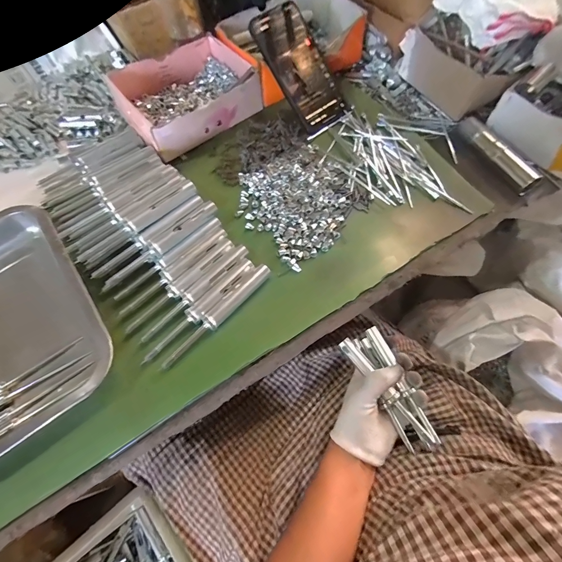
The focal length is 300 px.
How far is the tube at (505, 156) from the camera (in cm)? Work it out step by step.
Edges: (466, 117), (533, 186)
Physical size ≈ 12.4 cm
Size in the image = √((533 - 466)² + (186 - 117)²) = 96 px
Distance from the camera = focal length · physical size / size in the image = 300 · 12.4 / 96 = 38.8 cm
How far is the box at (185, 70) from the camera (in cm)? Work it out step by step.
Edges: (127, 123), (243, 59)
Physical size ≈ 19.2 cm
Size in the image = √((243 - 127)² + (123 - 59)²) = 132 px
Distance from the camera = focal length · physical size / size in the image = 300 · 19.2 / 132 = 43.6 cm
